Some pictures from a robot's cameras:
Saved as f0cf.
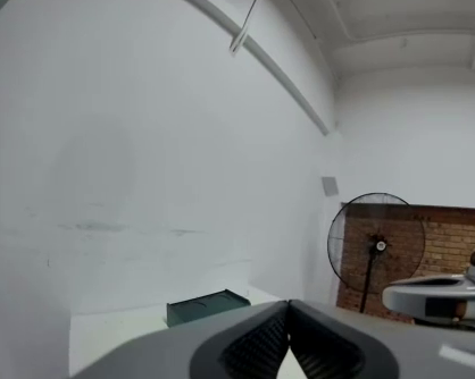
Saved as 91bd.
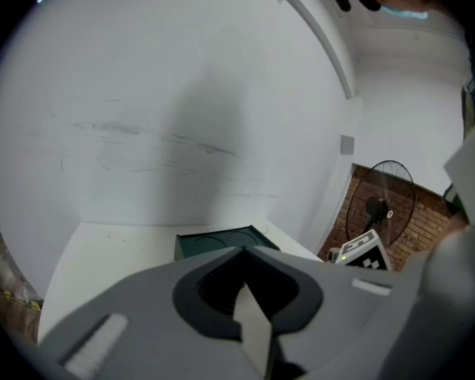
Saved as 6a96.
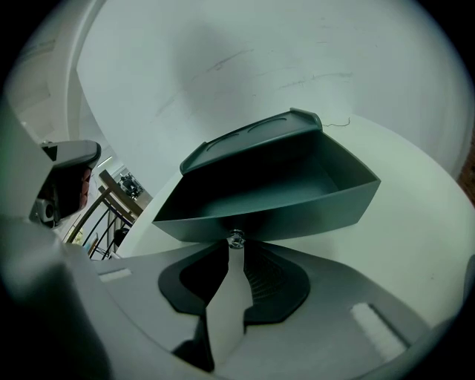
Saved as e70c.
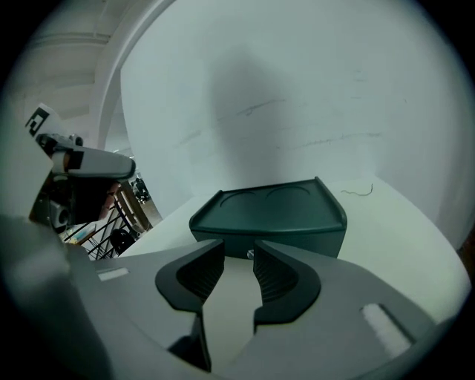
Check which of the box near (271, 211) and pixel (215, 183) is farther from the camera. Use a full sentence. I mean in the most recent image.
Of the box near (271, 211) and pixel (215, 183), the one with the larger depth is pixel (215, 183).
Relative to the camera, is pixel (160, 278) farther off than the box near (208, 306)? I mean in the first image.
Yes.
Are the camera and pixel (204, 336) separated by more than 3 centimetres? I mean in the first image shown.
Yes.
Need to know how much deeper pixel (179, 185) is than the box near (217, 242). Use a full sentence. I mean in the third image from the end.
Compared with the box near (217, 242), pixel (179, 185) is farther from the lens by 7 centimetres.
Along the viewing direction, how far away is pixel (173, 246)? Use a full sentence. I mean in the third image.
Pixel (173, 246) sits 19 centimetres from the camera.
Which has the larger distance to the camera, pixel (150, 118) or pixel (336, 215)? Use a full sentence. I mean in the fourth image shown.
Of pixel (150, 118) and pixel (336, 215), the one with the larger depth is pixel (150, 118).
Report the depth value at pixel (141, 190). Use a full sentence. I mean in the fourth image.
Pixel (141, 190) has a depth from the camera of 466 centimetres.
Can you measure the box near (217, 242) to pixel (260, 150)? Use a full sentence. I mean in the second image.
The vector from the box near (217, 242) to pixel (260, 150) has a length of 39 centimetres.
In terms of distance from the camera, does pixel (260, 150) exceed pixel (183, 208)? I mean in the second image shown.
Yes.
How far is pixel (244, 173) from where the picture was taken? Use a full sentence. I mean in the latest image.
The camera's distance to pixel (244, 173) comes out to 42 centimetres.
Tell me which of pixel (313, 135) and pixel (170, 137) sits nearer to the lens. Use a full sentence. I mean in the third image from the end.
Between pixel (313, 135) and pixel (170, 137), the one closer to the camera is pixel (170, 137).
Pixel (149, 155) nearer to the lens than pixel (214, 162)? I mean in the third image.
No.
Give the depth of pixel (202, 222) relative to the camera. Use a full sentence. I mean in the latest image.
The distance between the lens and pixel (202, 222) is 20 centimetres.
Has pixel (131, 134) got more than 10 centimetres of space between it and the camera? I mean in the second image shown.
Yes.
